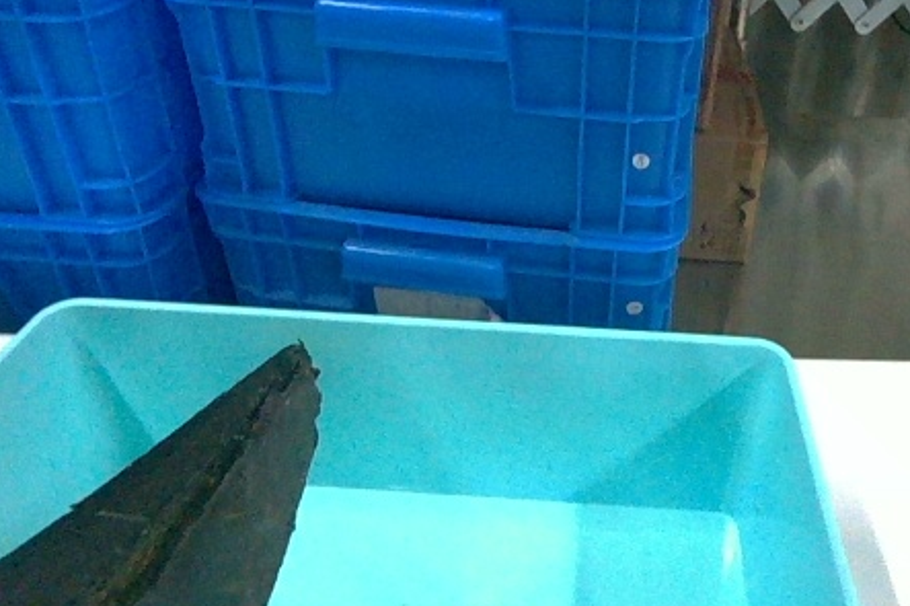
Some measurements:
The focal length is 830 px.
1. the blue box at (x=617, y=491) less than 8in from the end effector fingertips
No.
